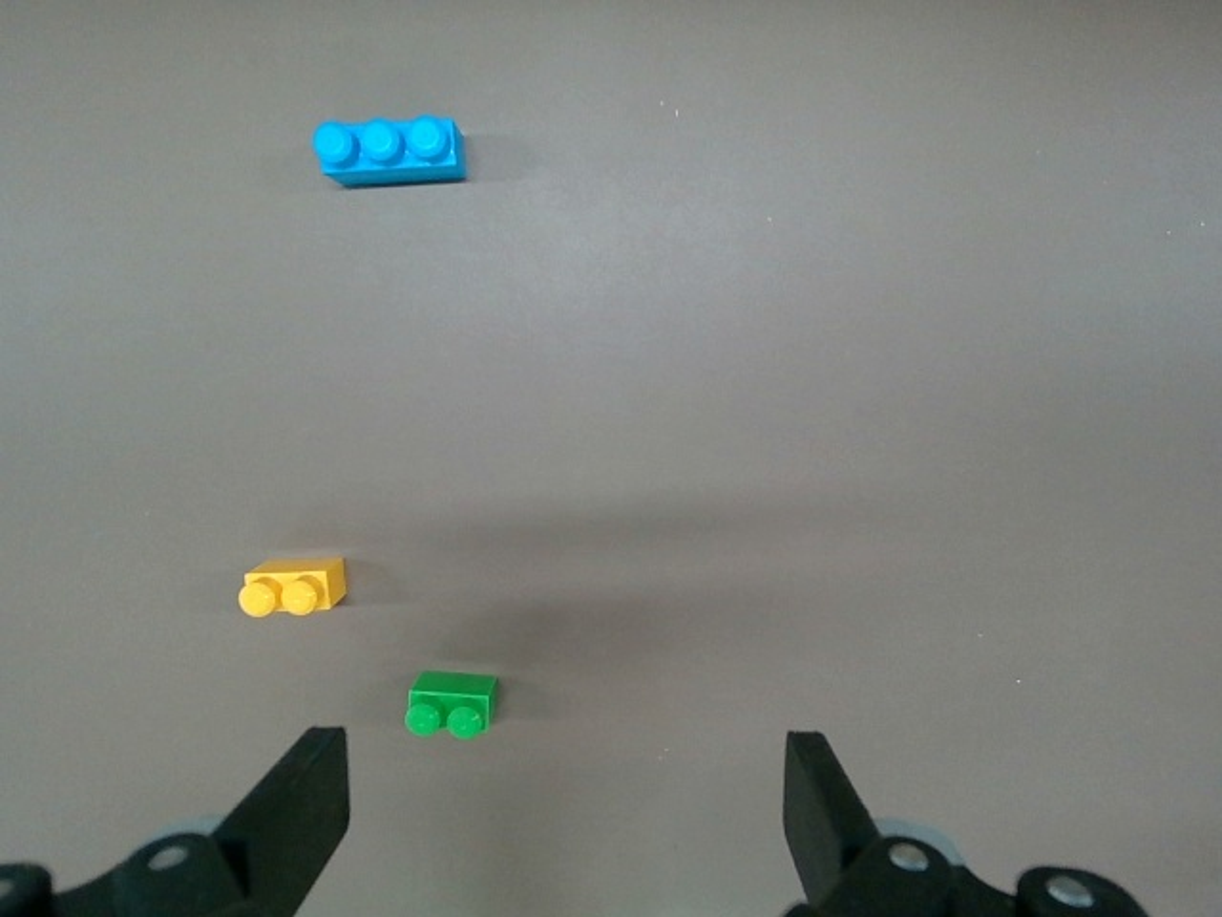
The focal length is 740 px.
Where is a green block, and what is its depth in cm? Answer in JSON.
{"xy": [455, 702], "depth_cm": 57.1}
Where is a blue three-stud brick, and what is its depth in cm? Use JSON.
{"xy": [379, 151], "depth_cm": 50.2}
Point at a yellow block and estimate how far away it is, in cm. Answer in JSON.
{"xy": [298, 587], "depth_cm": 54.7}
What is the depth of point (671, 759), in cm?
62.7
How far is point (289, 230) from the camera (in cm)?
55.3
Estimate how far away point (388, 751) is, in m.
0.622
